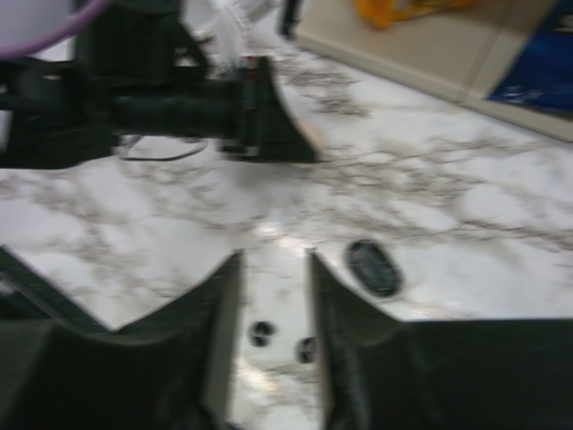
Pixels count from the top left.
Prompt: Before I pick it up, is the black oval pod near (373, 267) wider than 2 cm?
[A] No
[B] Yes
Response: B

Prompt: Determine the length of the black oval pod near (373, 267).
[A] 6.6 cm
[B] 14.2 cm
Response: A

